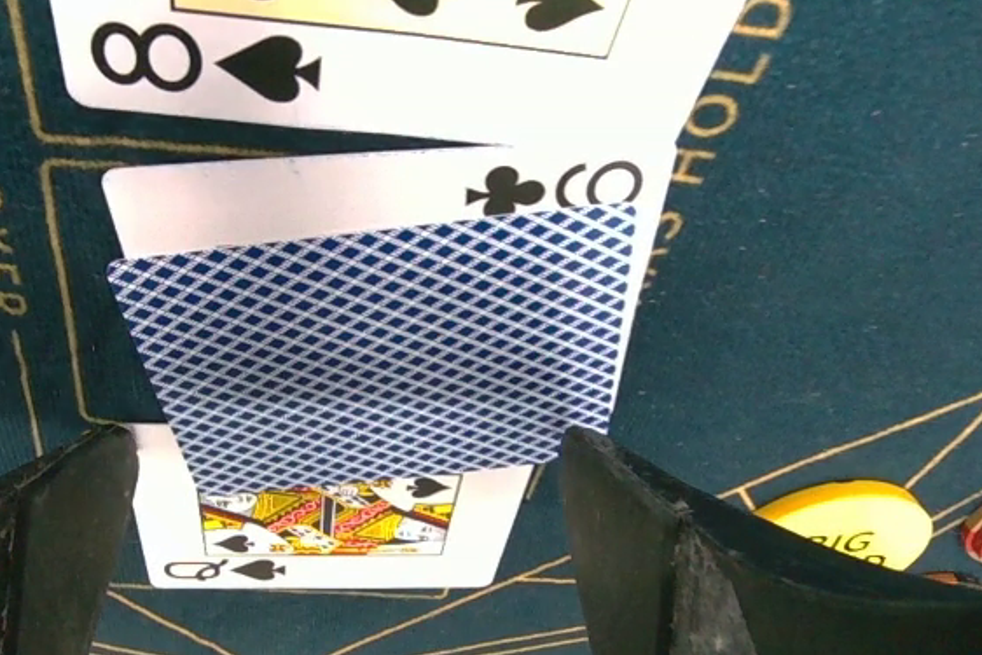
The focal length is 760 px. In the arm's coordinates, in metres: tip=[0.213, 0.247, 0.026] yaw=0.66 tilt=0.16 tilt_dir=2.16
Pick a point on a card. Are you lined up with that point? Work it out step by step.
Card: pixel (460, 34)
Going straight down, the gripper lands at: (342, 425)
Error right in the picture ≈ 0.019 m
Error up in the picture ≈ 0.078 m
Picture right, in the arm's axes = (cos(yaw), sin(yaw)) = (cos(0.66), sin(0.66)) = (0.790, 0.613)
Picture up, in the arm's axes = (-sin(yaw), cos(yaw)) = (-0.613, 0.790)
Move = error right · picture right + error up · picture up = 0.019 · (0.790, 0.613) + 0.078 · (-0.613, 0.790) = (-0.033, 0.073) m
New position = tip + move = (0.213, 0.247) + (-0.033, 0.073) = (0.180, 0.320) m
Length of the move = √((-0.033)² + 0.073²) = 0.080 m
Lined up (within 0.02 m)? 0.080 ≥ 0.02, so no
